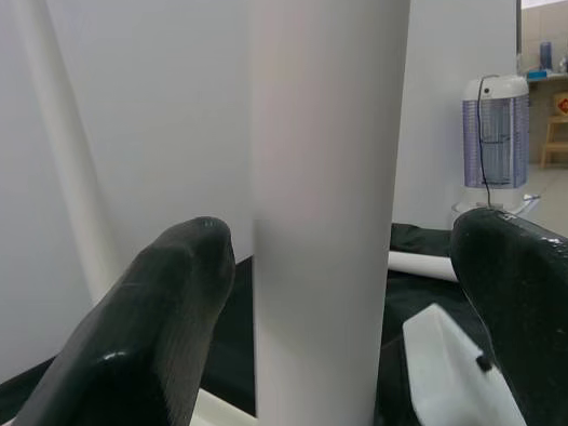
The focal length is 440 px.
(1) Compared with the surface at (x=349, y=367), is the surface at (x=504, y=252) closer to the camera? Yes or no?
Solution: Yes.
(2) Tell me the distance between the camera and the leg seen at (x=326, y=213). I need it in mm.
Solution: 93 mm.
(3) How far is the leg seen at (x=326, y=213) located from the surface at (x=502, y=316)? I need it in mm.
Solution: 39 mm.
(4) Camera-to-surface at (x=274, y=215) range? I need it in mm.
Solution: 97 mm.
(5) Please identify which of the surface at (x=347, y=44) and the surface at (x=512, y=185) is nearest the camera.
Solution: The surface at (x=347, y=44).
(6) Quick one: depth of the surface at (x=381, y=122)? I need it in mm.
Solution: 93 mm.
